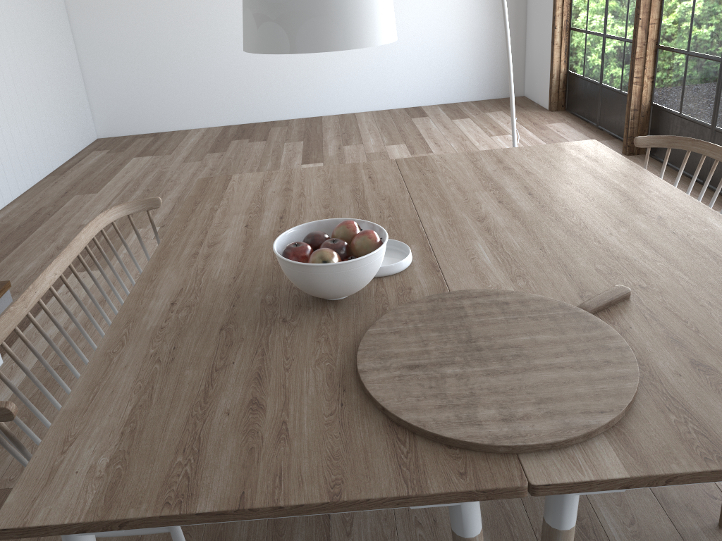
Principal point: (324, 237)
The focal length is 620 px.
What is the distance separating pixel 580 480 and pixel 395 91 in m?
6.82

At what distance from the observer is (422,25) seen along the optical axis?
7.22 metres

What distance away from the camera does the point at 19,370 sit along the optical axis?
2.94 metres

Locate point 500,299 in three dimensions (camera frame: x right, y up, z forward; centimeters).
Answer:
(45, -16, 160)

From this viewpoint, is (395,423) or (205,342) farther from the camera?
(205,342)

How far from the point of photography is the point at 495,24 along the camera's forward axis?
7.22 meters

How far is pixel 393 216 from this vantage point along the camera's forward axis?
2.25 m

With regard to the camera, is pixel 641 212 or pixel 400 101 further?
pixel 400 101

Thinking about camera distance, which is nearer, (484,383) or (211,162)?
(484,383)

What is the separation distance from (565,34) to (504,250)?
527 centimetres

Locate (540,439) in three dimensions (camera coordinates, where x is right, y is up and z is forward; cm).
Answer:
(39, -37, 112)

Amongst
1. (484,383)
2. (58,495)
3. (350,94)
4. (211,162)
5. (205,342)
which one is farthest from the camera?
(350,94)

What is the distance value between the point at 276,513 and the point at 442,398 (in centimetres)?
40

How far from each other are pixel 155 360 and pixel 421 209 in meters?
1.16

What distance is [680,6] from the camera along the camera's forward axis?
4348 mm

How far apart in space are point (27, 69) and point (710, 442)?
6.44 metres

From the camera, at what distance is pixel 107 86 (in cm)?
746

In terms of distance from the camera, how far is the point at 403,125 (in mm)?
6736

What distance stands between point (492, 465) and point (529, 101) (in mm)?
6787

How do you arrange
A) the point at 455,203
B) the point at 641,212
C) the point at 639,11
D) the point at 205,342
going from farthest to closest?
the point at 639,11, the point at 455,203, the point at 641,212, the point at 205,342

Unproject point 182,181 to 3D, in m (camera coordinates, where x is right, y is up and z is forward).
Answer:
(-1.29, 0.50, 5.60)

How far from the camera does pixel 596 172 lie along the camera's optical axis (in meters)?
2.48

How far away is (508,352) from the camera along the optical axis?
4.52 ft
